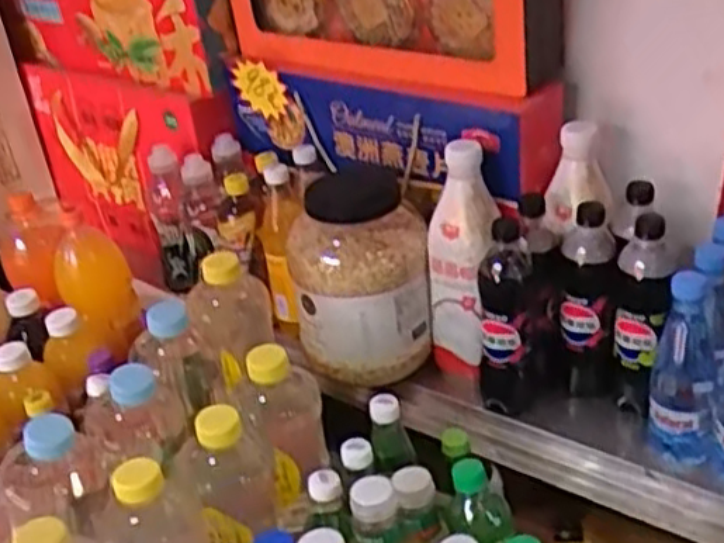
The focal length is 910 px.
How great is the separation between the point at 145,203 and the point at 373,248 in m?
0.566

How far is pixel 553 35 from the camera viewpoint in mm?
1035

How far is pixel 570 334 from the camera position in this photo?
1.035m

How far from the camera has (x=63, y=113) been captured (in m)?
1.743

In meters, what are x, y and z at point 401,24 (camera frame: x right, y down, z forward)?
(0.049, -0.307, 1.134)

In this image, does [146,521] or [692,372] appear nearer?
[146,521]

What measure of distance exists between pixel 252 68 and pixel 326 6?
6.21 inches

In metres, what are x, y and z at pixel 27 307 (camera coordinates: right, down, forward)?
(-0.462, 0.050, 1.260)

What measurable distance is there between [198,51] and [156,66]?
0.101 m

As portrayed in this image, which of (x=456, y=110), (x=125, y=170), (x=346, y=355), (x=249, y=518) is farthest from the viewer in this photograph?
(x=125, y=170)

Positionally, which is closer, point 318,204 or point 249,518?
point 249,518

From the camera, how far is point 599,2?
1050 millimetres

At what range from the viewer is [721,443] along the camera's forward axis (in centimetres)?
92.3

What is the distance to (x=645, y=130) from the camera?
3.466 feet

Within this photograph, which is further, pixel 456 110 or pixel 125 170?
pixel 125 170

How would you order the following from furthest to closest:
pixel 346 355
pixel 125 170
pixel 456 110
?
pixel 125 170 → pixel 346 355 → pixel 456 110

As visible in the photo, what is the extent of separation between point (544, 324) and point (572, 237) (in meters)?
0.115

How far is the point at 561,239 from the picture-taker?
102.9 cm

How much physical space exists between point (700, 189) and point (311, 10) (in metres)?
0.540

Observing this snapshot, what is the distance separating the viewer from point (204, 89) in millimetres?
1302

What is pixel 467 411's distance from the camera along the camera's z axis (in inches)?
42.65

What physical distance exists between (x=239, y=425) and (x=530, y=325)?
1.160 ft

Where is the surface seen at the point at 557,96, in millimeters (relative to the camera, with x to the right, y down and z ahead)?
(222, -199, 1038)
